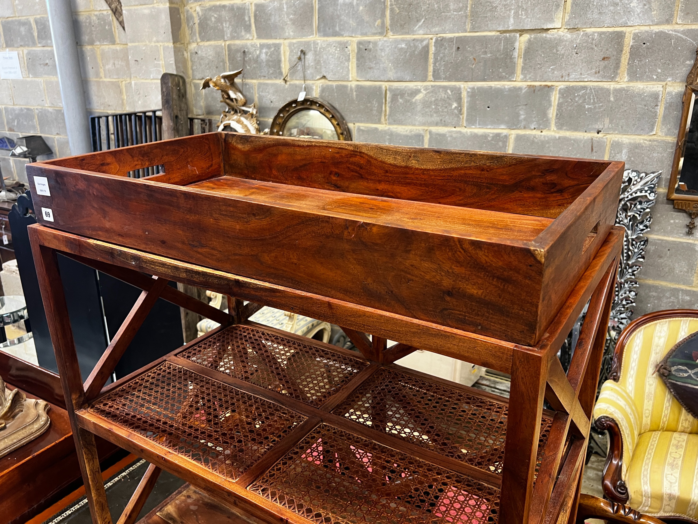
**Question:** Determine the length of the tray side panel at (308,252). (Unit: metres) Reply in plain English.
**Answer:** 0.83 m.

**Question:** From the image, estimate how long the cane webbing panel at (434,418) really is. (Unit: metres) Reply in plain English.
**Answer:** Estimated 0.43 m.

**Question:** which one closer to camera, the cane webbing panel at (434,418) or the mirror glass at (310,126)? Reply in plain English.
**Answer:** The cane webbing panel is the nearer one.

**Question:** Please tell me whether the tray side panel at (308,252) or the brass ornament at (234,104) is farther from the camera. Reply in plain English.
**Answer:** the brass ornament

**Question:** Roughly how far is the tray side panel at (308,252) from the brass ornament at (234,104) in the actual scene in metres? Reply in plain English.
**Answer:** Around 1.96 m.

